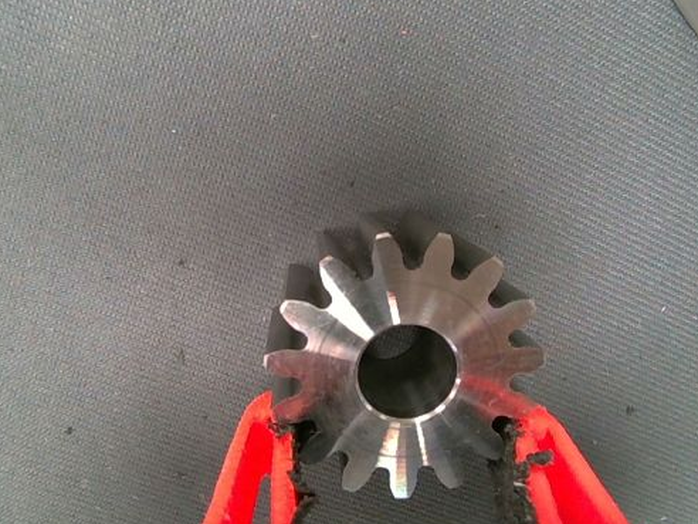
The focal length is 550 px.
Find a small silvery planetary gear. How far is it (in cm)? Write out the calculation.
Location: (406, 364)
Edges: (317, 448), (503, 267)
Size in pixels = √((503 - 317)² + (448 - 267)²) = 260 px
Actual size ≈ 3.9 cm
Depth = focal length · actual size / size in pixels = 550 · 3.9 / 260 = 8.2 cm
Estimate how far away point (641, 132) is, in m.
0.100
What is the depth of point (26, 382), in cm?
9.9
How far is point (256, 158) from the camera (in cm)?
9.5
